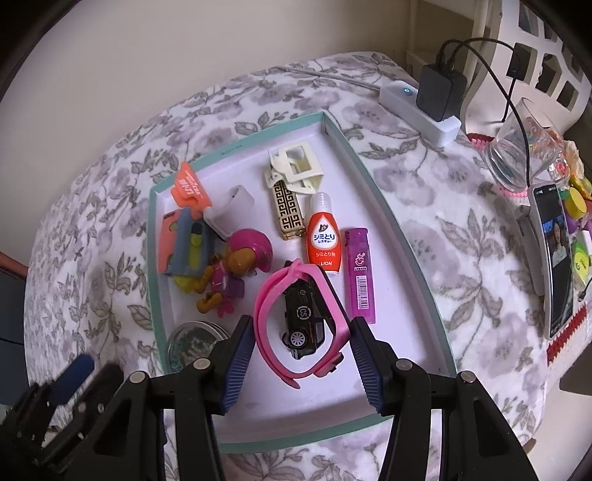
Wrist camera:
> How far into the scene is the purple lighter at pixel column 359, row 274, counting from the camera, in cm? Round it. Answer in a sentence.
The purple lighter at pixel column 359, row 274 has a depth from the camera of 17 cm.
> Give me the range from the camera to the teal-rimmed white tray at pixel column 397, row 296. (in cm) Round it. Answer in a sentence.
Looking through the camera, the teal-rimmed white tray at pixel column 397, row 296 is about 18 cm away.
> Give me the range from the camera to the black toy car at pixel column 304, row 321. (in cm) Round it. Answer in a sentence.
The distance between the lens and the black toy car at pixel column 304, row 321 is 15 cm.
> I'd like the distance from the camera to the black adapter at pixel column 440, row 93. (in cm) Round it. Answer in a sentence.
The black adapter at pixel column 440, row 93 appears at a camera distance of 16 cm.
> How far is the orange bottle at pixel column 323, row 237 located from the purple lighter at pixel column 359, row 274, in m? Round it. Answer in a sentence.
The actual distance between the orange bottle at pixel column 323, row 237 and the purple lighter at pixel column 359, row 274 is close to 0.04 m.
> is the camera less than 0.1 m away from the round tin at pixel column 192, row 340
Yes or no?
No
